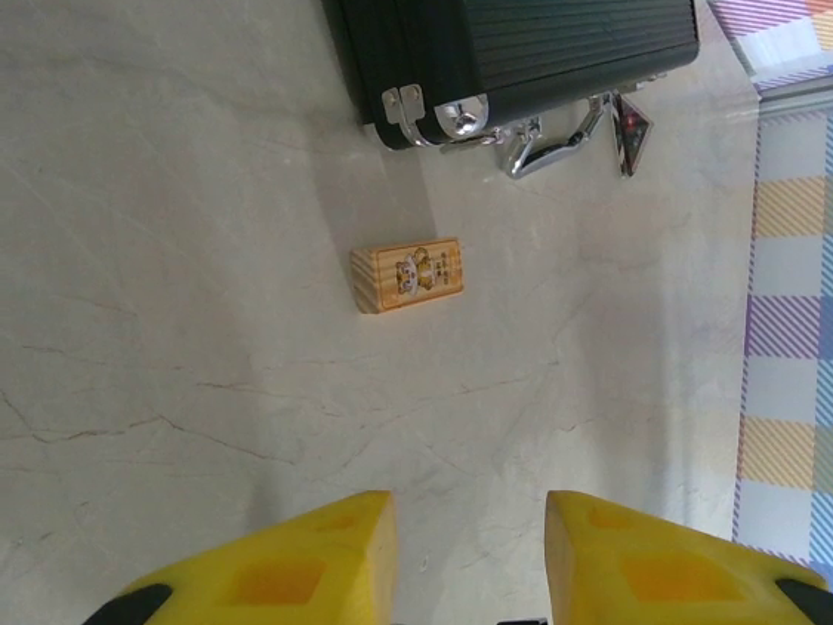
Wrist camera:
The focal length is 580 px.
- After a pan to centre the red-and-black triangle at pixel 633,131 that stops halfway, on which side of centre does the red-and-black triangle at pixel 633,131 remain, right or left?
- Right.
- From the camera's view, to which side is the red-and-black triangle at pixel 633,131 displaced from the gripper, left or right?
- Right.
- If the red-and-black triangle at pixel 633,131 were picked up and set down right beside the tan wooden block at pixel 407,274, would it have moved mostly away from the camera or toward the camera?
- Toward the camera.
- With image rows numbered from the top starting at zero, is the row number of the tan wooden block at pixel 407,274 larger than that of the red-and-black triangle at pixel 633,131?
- Yes.
